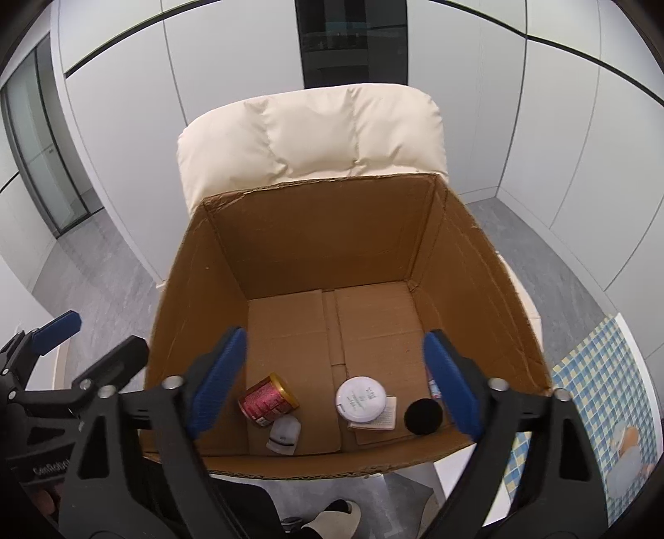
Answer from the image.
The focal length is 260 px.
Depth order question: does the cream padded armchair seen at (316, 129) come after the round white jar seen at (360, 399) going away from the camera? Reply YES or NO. YES.
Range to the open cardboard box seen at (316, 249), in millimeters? 359 mm.
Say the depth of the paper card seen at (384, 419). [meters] 0.250 m.
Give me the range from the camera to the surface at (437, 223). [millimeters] 315 mm.
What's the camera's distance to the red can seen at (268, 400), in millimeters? 271 mm.
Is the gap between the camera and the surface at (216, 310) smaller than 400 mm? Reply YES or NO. YES.
